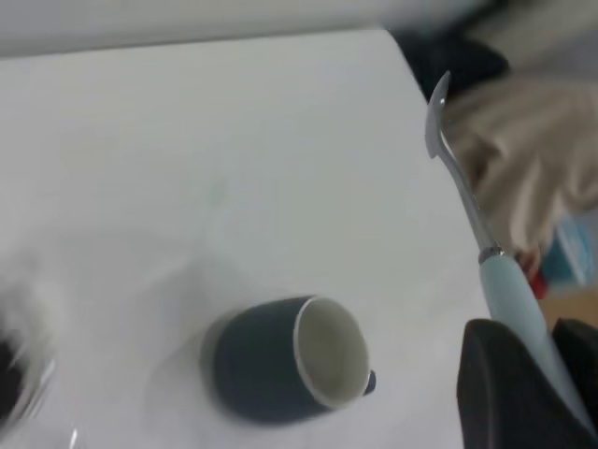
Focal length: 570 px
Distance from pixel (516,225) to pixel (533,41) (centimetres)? About 48.9 centimetres.
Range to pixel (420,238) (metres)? Approximately 0.730 metres.
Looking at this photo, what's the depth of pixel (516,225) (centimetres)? I'd estimate 106.4 centimetres.
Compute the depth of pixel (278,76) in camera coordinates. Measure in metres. It's 0.616 metres away.
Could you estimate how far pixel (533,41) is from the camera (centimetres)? Pixel (533,41) sits about 129.3 centimetres away.
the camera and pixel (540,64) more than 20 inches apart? yes
